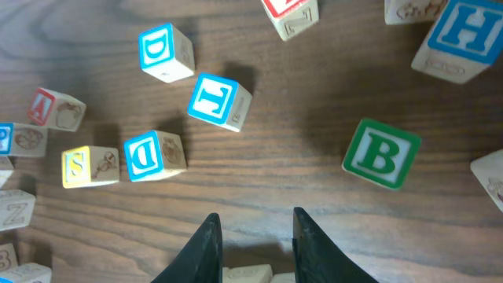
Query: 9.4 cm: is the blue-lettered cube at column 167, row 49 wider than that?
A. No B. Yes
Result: A
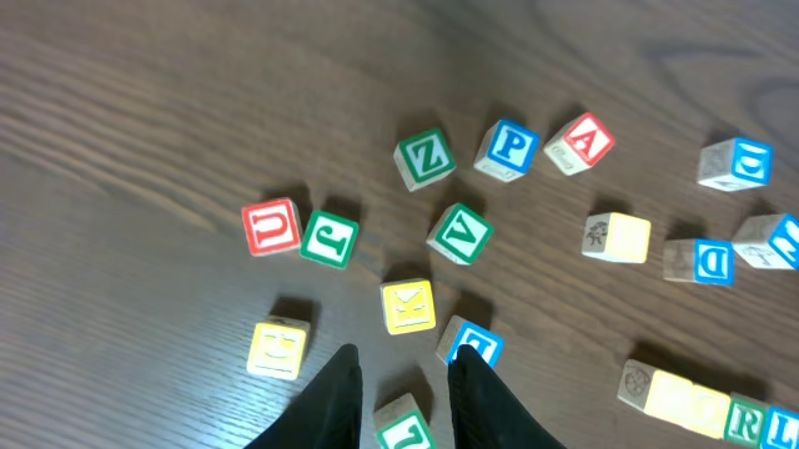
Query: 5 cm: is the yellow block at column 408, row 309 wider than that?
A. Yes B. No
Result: B
